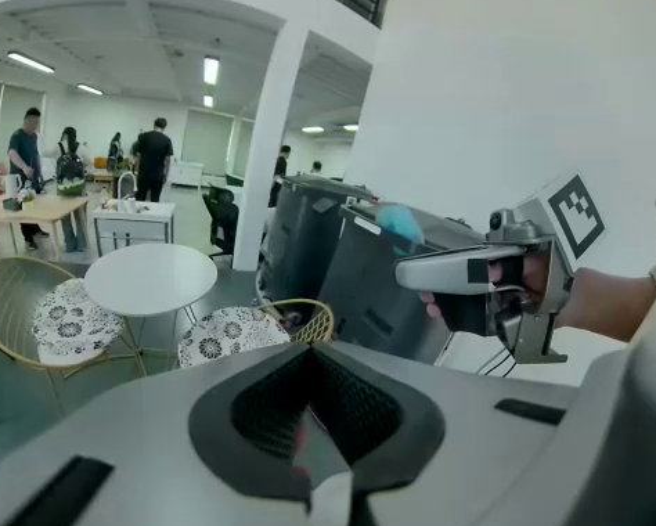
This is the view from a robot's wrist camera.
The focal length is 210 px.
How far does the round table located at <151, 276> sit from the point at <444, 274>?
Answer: 86 cm
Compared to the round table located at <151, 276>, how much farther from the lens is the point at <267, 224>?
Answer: 144 cm
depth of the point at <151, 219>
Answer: 148 cm
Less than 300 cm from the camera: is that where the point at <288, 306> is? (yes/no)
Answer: yes
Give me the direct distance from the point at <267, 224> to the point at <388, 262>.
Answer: 160 cm
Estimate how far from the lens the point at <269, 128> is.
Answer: 156 cm
